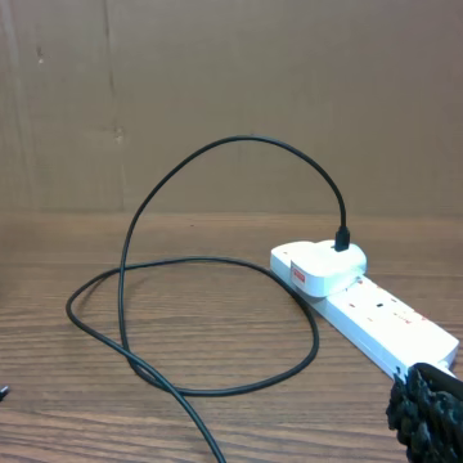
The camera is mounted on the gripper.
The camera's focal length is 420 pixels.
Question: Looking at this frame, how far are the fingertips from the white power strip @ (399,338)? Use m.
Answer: 0.291 m

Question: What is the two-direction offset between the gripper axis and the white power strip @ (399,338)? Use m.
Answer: right by 0.157 m, down by 0.147 m

